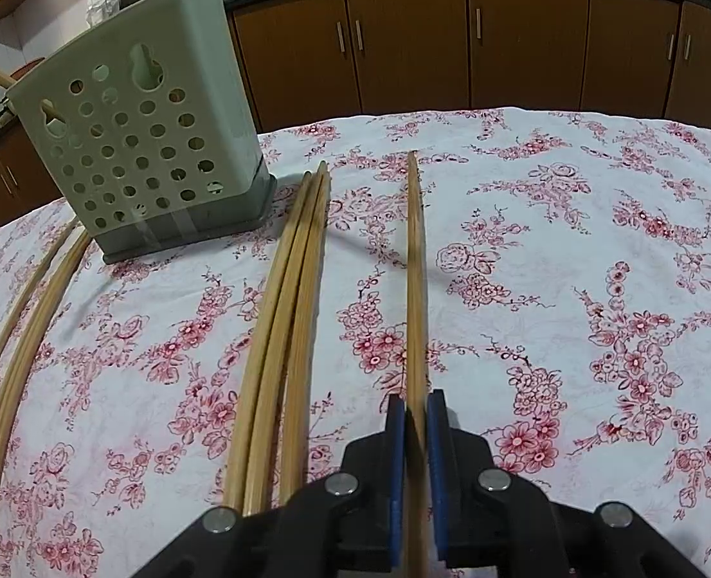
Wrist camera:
the table at <675, 310> distance to camera (centimetres) ... 13.1
the holder at <148, 136> range from camera (centimetres) ... 17.4
measured depth of the point at <549, 556> (centimetres) ... 5.1
the point at <481, 88> or the point at <596, 267> farther away ... point at <481, 88>
